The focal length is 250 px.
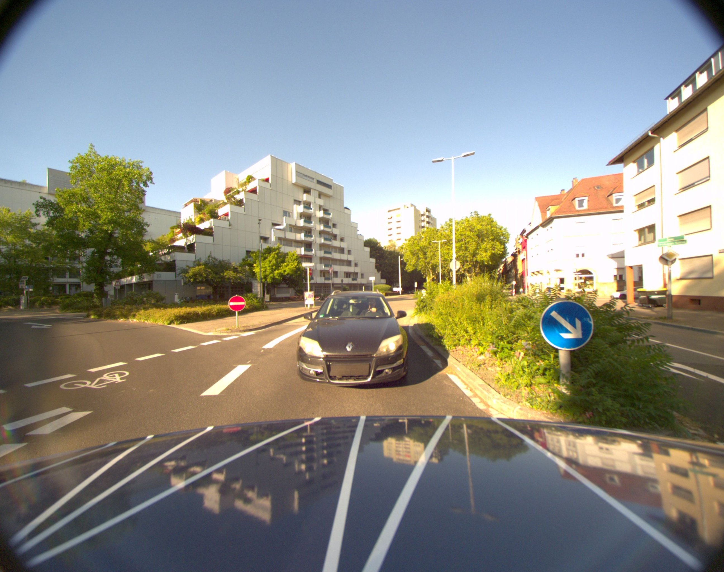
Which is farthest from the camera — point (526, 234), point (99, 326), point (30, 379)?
point (526, 234)

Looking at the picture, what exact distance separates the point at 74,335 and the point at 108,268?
25.4m

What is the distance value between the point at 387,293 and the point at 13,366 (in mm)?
53300

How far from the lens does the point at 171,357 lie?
6.45 meters

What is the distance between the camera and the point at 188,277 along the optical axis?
96.5 ft

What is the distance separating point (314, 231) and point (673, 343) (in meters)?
50.2

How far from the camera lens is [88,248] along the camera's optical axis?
2642 centimetres

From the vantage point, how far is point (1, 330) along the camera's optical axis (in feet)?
41.3

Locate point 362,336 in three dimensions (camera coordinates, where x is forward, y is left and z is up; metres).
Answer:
(4.06, 0.01, -0.77)

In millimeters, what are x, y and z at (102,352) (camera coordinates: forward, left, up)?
(7214, 7390, -1801)

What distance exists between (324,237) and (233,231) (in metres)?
17.8

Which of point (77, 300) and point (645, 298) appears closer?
point (645, 298)

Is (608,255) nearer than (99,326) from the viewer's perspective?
No

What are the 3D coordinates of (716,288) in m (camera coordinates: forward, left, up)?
(13.88, -19.28, -0.01)

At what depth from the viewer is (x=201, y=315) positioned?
1325cm

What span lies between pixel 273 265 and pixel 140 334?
26044 mm

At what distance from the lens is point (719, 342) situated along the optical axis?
7953 millimetres

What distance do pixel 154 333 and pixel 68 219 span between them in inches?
973

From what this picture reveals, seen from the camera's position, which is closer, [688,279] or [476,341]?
[476,341]

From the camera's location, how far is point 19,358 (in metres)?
6.83

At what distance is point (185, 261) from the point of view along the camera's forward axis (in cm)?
3504

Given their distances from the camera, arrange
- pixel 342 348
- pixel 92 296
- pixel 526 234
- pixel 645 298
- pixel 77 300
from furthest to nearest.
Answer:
pixel 526 234 > pixel 92 296 > pixel 77 300 > pixel 645 298 > pixel 342 348

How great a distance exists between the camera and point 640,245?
1963 cm
